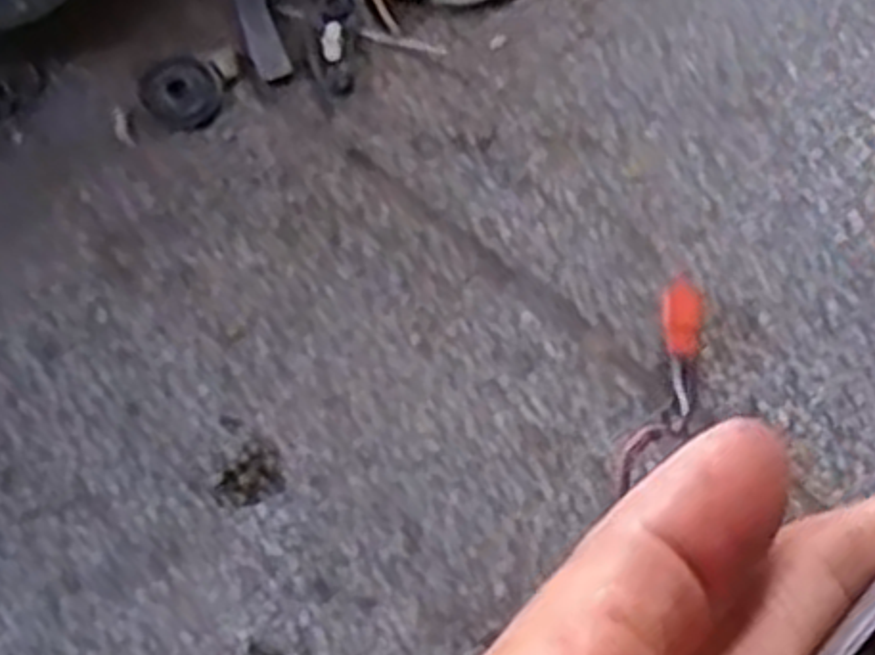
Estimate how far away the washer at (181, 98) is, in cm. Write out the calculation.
Opposite edges: (138, 93), (224, 93)
True size ≈ 4.3 cm
Size in pixels = 224 - 138 = 86 px
Focal length ≈ 1380 px
Distance = focal length * true size / size in pixels = 1380 * 4.3 / 86 = 69.0 cm
